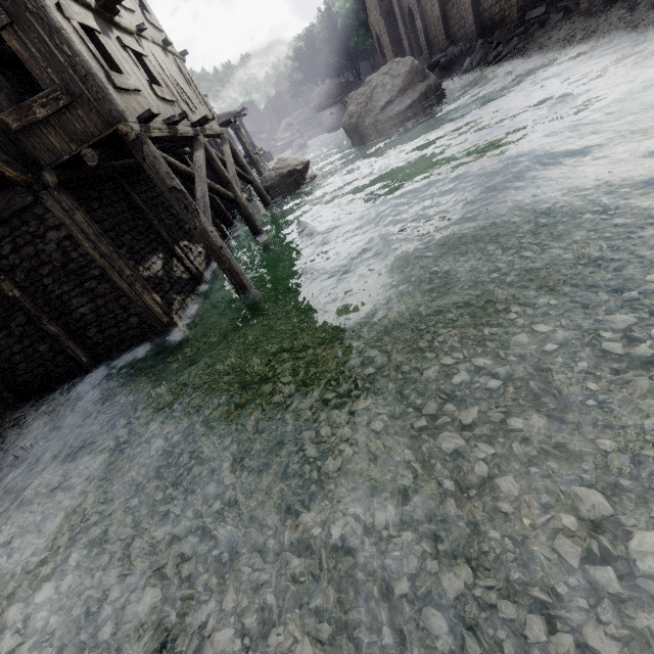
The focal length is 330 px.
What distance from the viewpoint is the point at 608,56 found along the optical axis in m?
10.8

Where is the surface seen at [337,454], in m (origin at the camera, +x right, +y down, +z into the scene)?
(0.13, 1.56, 4.02)

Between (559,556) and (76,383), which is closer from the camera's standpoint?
(559,556)

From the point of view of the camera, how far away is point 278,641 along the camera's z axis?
2.77 meters

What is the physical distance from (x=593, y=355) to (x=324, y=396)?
330 centimetres

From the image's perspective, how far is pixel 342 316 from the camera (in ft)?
21.4

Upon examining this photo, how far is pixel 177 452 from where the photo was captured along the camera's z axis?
531 cm

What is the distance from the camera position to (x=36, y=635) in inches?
145

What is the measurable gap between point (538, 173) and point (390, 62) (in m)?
18.8

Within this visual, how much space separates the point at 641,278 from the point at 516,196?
3915 millimetres

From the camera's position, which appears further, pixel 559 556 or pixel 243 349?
pixel 243 349

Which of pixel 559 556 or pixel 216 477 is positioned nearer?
pixel 559 556

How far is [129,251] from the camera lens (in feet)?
27.5

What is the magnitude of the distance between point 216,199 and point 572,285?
51.8ft

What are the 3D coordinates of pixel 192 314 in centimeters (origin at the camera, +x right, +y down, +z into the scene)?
(-402, -38, 977)

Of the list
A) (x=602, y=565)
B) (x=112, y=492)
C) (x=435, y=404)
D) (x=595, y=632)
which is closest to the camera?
(x=595, y=632)

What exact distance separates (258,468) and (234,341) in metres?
3.87

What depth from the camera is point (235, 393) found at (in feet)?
19.6

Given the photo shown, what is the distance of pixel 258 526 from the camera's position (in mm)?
3699

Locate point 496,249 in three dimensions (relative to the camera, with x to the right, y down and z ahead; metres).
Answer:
(3.15, -1.44, 6.10)

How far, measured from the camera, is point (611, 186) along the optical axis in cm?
602

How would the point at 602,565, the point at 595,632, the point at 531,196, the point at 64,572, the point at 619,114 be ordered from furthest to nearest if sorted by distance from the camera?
the point at 619,114 > the point at 531,196 > the point at 64,572 > the point at 602,565 > the point at 595,632

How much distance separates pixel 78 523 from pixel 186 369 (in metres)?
3.34
